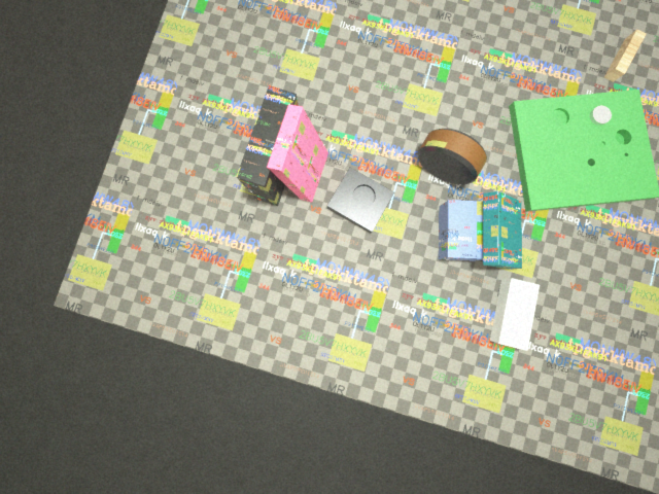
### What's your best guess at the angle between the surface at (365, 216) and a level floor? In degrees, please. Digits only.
0

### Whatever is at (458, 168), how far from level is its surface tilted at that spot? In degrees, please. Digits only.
89

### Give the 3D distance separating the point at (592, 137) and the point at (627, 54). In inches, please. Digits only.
5.3

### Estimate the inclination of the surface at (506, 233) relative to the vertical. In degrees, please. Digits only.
49

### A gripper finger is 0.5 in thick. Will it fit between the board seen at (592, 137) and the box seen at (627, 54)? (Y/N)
Y

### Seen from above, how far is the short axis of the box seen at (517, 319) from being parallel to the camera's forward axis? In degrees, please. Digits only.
76

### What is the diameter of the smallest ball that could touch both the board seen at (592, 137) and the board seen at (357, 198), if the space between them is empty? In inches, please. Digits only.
7.4

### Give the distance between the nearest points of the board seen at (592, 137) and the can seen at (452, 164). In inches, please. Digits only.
2.9

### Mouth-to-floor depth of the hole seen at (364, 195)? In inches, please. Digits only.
0.3

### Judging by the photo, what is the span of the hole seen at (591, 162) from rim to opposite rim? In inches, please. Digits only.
0.4

